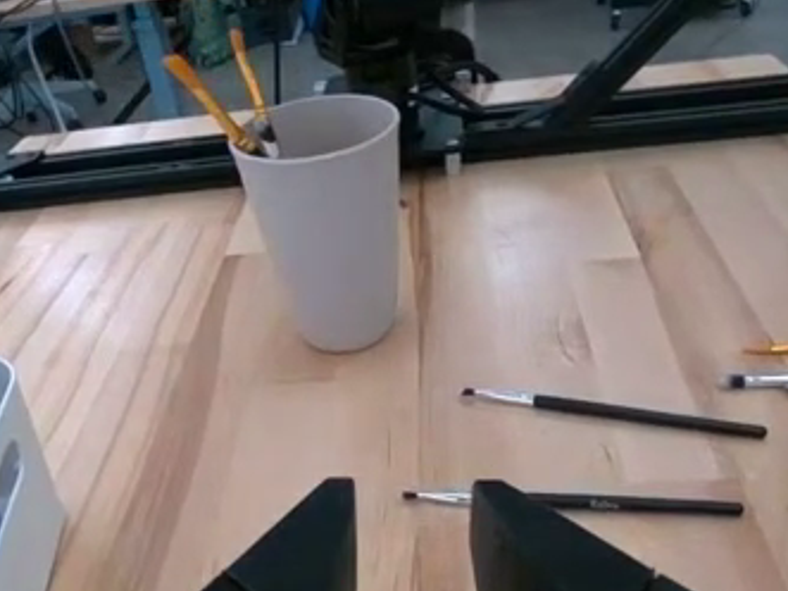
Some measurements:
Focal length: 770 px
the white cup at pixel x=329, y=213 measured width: 0.07 meters
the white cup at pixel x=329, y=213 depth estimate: 0.37 meters
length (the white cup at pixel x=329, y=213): 0.13 meters
